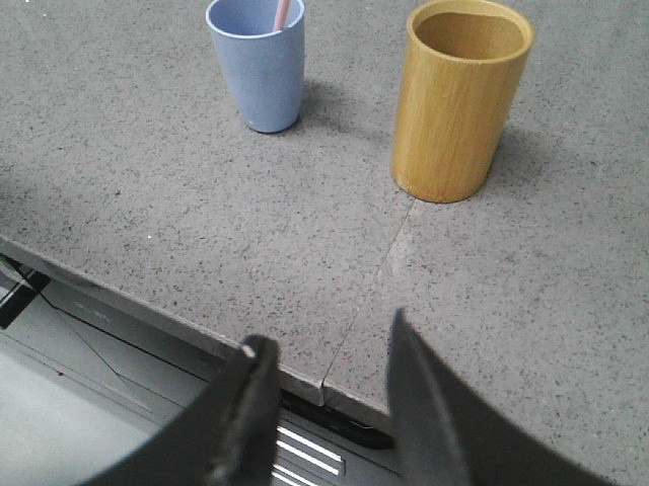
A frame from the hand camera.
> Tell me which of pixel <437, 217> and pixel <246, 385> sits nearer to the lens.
Should be pixel <246, 385>.
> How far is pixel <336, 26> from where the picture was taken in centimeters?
57.5cm, roughly.
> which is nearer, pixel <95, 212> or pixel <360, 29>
Pretty sure it's pixel <95, 212>.
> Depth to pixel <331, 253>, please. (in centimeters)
About 38.2cm from the camera.
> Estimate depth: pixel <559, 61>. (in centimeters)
Pixel <559, 61> sits about 52.2cm away.
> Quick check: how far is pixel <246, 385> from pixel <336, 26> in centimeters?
Estimated: 55.4cm.
